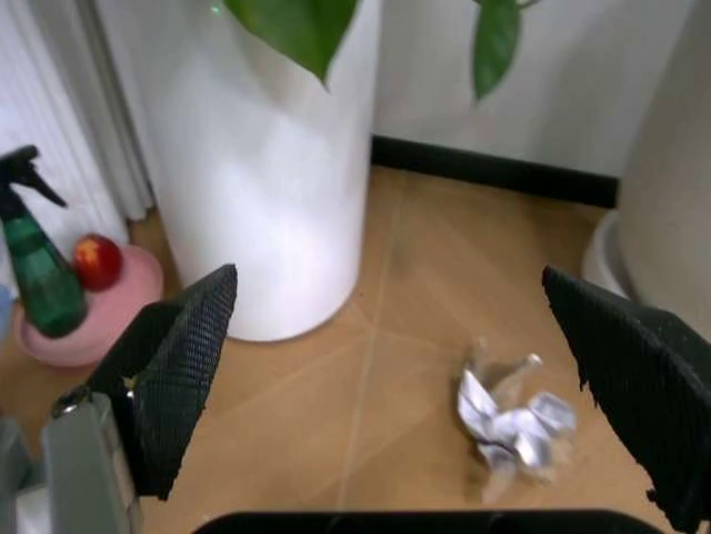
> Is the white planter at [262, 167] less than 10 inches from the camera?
no
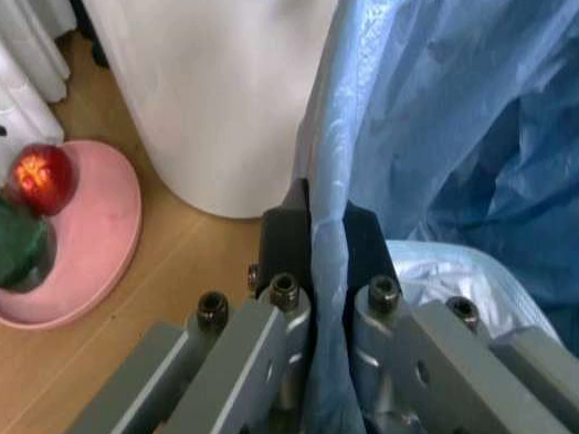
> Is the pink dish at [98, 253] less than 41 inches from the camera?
yes
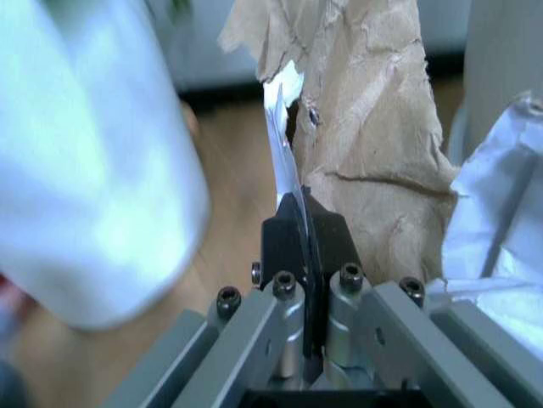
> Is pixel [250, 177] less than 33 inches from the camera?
yes
